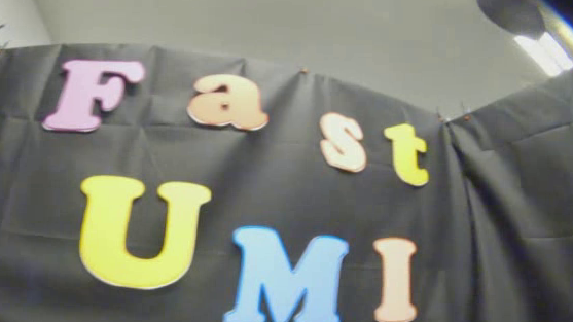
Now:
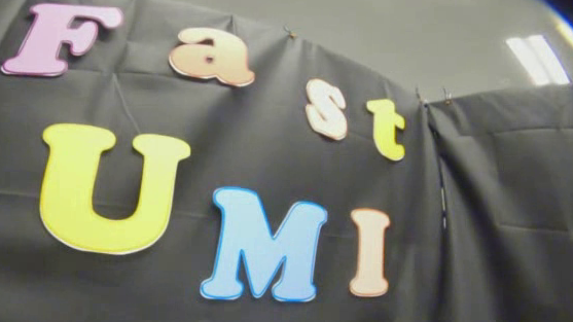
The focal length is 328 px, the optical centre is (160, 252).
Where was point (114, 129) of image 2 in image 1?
[143, 178]
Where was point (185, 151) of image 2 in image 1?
[206, 196]
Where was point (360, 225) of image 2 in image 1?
[384, 254]
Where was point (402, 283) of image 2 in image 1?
[432, 309]
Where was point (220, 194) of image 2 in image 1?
[240, 234]
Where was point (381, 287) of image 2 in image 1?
[408, 314]
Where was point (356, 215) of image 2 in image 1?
[379, 244]
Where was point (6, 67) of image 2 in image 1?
[47, 123]
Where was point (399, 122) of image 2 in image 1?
[420, 146]
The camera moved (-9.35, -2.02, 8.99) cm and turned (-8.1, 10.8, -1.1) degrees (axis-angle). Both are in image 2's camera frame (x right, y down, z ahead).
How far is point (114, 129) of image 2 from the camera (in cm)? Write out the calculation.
Same point in image 1: (143, 178)
Lens distortion: too large to triangulate
Estimated depth ≈ 74.4 cm
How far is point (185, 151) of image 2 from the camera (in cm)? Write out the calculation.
Same point in image 1: (206, 196)
Lens distortion: too large to triangulate
Estimated depth ≈ 77.9 cm
